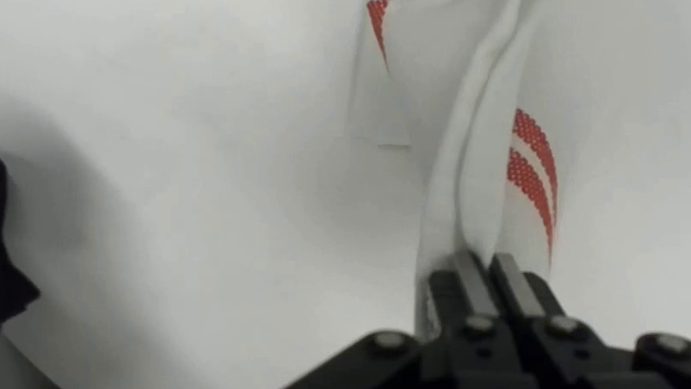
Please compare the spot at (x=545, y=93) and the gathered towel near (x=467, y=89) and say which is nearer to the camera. The gathered towel near (x=467, y=89)
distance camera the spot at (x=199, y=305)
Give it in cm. 53.9cm
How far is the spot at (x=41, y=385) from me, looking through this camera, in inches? 22.7in
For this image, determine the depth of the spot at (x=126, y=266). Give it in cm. 52.2cm
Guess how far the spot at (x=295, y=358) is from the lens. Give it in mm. 565mm
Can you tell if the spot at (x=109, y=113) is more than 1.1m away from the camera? No
